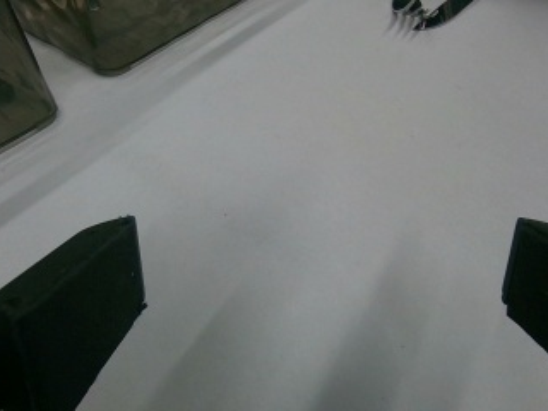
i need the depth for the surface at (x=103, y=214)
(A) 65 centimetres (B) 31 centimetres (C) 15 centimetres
C

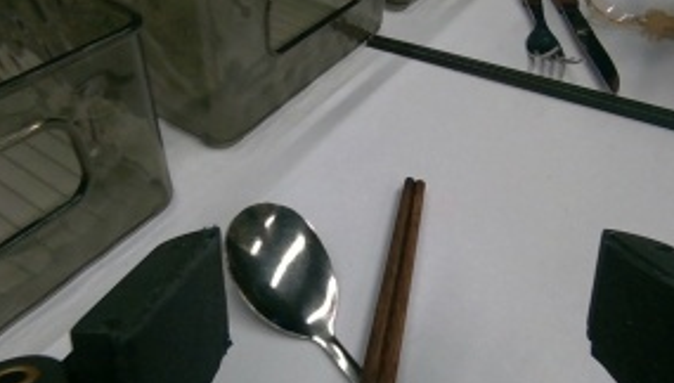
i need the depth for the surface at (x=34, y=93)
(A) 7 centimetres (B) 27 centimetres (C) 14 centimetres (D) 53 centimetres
C

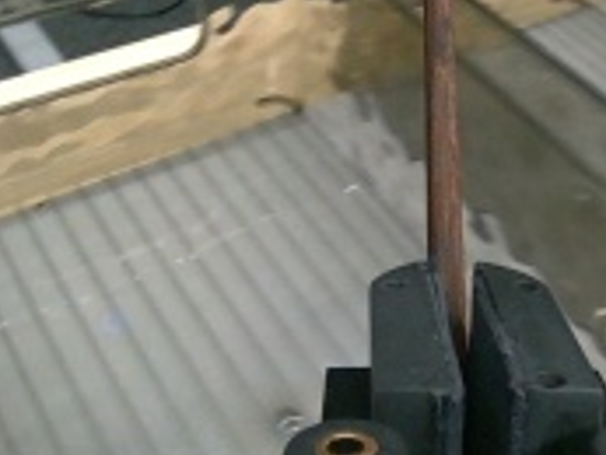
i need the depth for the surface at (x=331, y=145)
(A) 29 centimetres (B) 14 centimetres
A

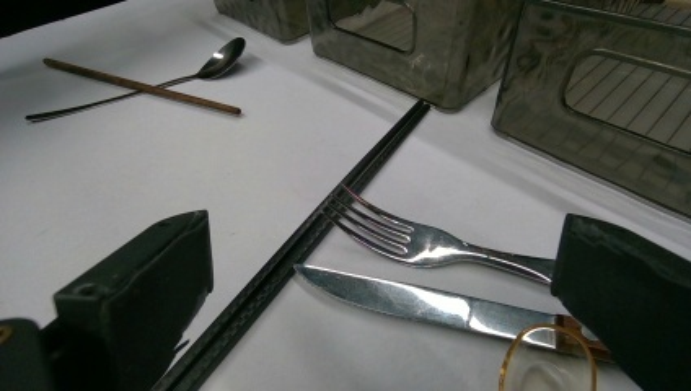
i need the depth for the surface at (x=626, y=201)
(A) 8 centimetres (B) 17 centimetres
B

